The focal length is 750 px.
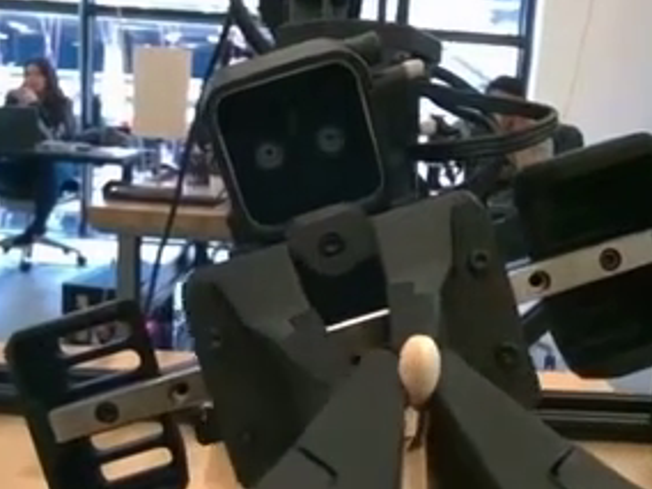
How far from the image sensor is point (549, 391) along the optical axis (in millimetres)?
720

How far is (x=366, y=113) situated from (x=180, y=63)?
1930 mm

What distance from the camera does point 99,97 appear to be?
387.6cm

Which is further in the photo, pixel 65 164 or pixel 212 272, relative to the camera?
pixel 65 164

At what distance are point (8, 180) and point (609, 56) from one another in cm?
309.9

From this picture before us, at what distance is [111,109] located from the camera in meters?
3.881

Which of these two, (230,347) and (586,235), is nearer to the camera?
(230,347)

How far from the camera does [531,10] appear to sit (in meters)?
3.770

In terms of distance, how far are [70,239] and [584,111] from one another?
9.094 ft

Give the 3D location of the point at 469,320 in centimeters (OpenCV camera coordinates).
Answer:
(3.6, 1.9, 18.5)

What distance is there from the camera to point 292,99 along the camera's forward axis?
0.212m

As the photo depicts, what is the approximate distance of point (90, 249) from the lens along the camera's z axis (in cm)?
396.1

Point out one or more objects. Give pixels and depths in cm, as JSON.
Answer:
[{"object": "brush", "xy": [412, 375], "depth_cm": 9.7}]

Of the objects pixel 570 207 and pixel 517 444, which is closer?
pixel 517 444

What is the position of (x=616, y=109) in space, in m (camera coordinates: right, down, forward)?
(1.508, -0.702, 3.826)

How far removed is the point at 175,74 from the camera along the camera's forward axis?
80.59 inches

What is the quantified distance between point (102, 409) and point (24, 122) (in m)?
3.671

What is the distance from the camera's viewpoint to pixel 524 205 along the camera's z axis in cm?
20.6
